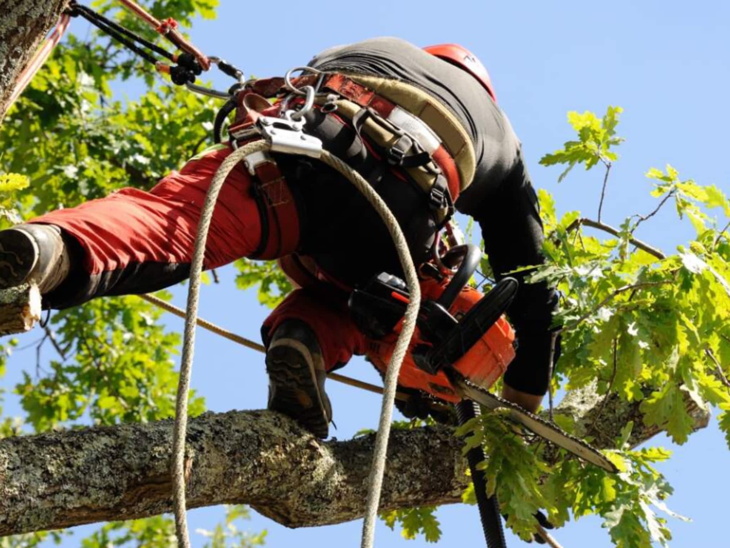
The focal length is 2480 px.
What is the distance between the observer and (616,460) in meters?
7.58

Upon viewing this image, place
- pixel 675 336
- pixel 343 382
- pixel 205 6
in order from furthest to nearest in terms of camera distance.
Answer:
1. pixel 205 6
2. pixel 343 382
3. pixel 675 336

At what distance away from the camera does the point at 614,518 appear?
7297mm

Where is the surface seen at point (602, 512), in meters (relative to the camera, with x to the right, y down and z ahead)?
(0.72, 0.72, 7.53)

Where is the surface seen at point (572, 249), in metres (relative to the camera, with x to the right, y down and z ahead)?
(0.64, -0.07, 7.57)

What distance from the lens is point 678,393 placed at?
781 centimetres

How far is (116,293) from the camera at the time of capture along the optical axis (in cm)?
646

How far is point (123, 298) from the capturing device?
59.7 feet

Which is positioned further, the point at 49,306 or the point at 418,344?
the point at 418,344

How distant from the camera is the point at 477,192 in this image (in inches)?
338

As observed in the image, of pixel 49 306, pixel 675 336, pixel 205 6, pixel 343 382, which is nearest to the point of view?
pixel 49 306

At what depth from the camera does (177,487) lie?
5586mm

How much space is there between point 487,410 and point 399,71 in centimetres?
114

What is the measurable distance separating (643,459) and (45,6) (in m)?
2.70

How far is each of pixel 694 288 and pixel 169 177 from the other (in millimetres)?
1564

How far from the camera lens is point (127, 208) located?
6469 millimetres

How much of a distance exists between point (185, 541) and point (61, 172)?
39.0ft

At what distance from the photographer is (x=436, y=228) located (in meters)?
7.84

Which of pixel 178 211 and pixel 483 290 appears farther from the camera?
pixel 483 290

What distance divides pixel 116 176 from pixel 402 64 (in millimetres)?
9648

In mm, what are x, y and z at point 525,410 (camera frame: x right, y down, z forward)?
(529, 449, 8172)

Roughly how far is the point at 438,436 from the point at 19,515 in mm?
2680
